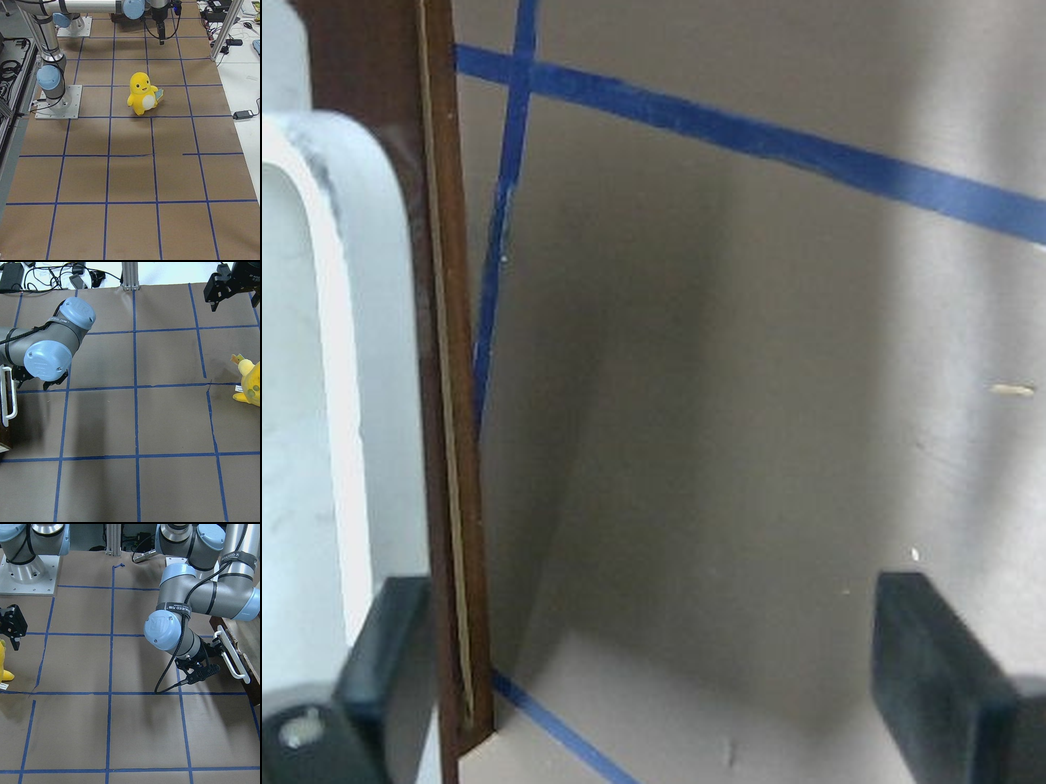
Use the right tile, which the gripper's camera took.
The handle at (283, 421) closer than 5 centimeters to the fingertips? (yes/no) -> no
